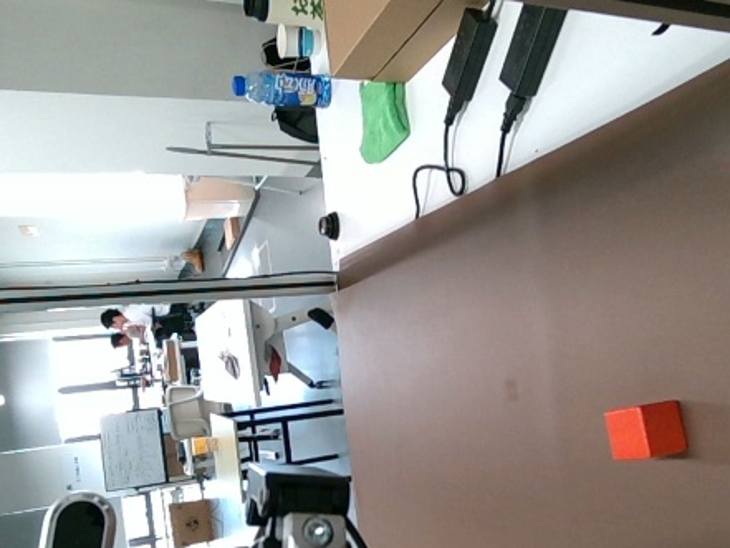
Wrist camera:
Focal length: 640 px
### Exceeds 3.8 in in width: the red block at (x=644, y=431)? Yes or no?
no

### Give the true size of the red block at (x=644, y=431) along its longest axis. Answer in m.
0.066 m

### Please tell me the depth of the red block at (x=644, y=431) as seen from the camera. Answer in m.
0.584 m

